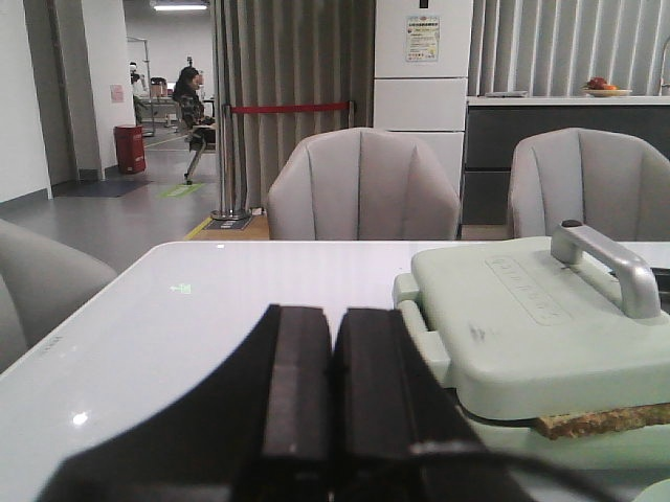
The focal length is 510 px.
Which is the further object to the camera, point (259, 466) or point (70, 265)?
point (70, 265)

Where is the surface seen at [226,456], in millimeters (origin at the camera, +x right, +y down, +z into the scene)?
(-13, 28, 63)

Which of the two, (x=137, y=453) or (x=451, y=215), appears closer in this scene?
(x=137, y=453)

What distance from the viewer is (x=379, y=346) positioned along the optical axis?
9.4cm

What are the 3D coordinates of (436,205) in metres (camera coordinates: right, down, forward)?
(0.253, -0.056, 1.296)

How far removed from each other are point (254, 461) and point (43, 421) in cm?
47.0

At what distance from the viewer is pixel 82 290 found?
0.741 metres

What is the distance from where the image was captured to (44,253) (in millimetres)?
721

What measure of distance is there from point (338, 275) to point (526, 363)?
0.453 meters

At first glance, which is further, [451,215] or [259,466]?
[451,215]

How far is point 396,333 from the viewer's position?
0.326 ft

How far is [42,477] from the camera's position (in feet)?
1.248

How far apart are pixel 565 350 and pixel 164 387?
0.359m

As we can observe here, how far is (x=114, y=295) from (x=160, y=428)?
2.314ft

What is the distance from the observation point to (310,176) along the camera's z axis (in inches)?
53.88

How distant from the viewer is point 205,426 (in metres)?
0.069

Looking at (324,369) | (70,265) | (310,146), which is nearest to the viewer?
(324,369)

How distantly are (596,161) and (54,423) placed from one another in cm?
136.5

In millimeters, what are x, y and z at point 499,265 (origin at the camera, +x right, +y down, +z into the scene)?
(158, 36, 495)

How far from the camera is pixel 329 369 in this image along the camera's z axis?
90 millimetres

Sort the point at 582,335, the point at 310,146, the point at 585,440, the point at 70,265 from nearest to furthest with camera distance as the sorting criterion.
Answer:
the point at 585,440 < the point at 582,335 < the point at 70,265 < the point at 310,146

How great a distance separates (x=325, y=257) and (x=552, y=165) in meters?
0.803

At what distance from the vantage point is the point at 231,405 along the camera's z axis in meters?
0.075
